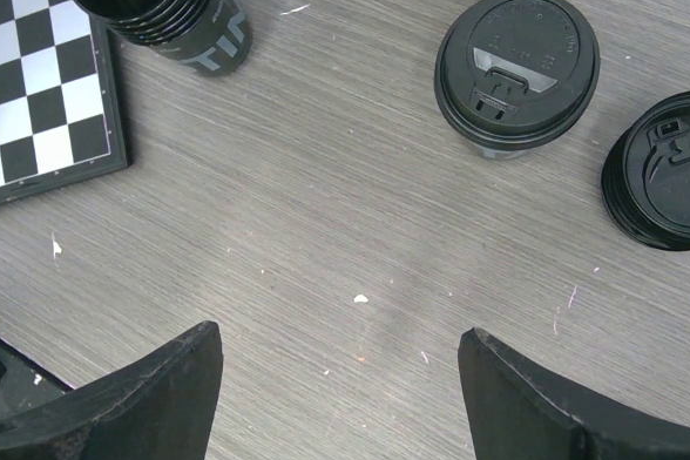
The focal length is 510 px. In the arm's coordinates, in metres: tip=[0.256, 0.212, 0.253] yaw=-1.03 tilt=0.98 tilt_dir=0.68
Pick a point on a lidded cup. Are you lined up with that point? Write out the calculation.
Lidded cup: pixel (515, 69)
Where the gripper would land if lowered vertically: (410, 324)
Offset right in the picture ≈ 0.069 m
Offset up in the picture ≈ 0.140 m
Picture right, in the arm's axes = (cos(yaw), sin(yaw)) = (cos(-1.03), sin(-1.03)) = (0.515, -0.857)
Picture up, in the arm's axes = (-sin(yaw), cos(yaw)) = (0.857, 0.515)
Move = offset right × picture right + offset up × picture up = 0.069 × (0.515, -0.857) + 0.140 × (0.857, 0.515) = (0.156, 0.013) m
Target = tip + move = (0.256, 0.212) + (0.156, 0.013) = (0.412, 0.225) m
Length of the move = √(0.156² + 0.013²) = 0.157 m
Lined up (within 0.02 m)? 0.157 ≥ 0.02, so no
